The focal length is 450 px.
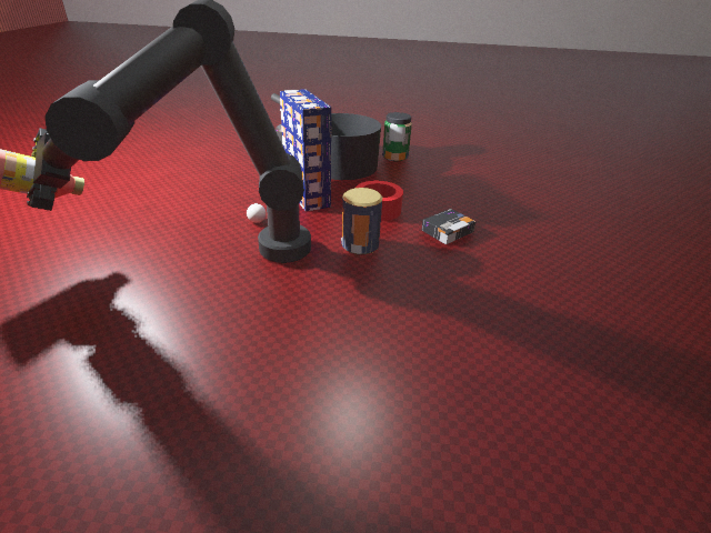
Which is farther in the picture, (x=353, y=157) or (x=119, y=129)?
(x=353, y=157)

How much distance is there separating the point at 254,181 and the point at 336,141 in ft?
0.746

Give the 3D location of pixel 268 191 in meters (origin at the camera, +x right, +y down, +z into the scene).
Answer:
(-0.147, -0.126, 0.754)

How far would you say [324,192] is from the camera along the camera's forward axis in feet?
3.278

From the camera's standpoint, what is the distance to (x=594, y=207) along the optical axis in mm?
1078

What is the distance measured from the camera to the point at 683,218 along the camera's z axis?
3.431 feet

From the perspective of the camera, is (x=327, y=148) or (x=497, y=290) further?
(x=327, y=148)

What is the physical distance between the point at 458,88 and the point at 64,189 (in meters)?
1.773

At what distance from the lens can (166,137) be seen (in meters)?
1.377

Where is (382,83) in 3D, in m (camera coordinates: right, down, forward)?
(0.126, -0.849, 2.084)

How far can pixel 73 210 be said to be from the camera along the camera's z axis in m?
0.971

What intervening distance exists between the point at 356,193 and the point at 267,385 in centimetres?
39.8

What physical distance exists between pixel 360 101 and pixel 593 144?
34.40 inches

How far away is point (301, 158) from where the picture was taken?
94.9 cm

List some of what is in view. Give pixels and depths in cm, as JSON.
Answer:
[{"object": "box", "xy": [309, 143], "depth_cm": 92.2}, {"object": "jar", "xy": [397, 137], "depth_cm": 123.2}, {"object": "can", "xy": [361, 220], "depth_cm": 81.8}]

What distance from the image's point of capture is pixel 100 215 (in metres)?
0.955

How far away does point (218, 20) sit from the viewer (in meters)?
0.605
